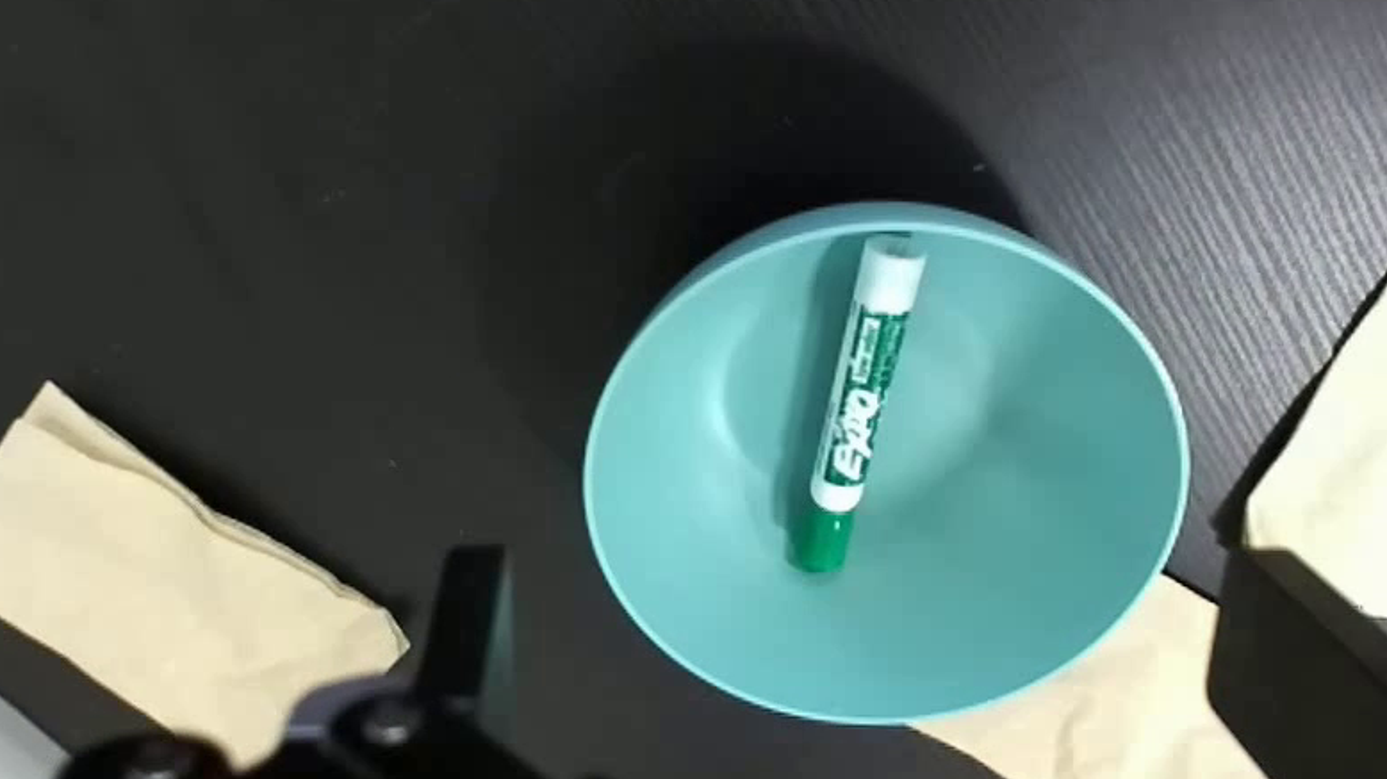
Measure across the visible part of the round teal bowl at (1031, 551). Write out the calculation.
Physical span ≈ 17.3 cm
Opposite edges: (657, 307), (1108, 635)
Span in pixels = sqrt((1108 - 657)^2 + (635 - 307)^2) = 558 px
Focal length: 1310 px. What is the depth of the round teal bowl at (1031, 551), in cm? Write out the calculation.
Distance from the camera = focal length * physical span / span in pixels = 1310 * 17.3 / 558 = 40.6 cm
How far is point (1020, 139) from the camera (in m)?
0.392
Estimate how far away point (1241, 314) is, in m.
0.420
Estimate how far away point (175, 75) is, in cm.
39.9
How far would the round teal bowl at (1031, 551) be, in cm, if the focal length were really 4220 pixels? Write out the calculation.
Distance from the camera = focal length * physical span / span in pixels = 4220 * 17.3 / 558 = 130.8 cm
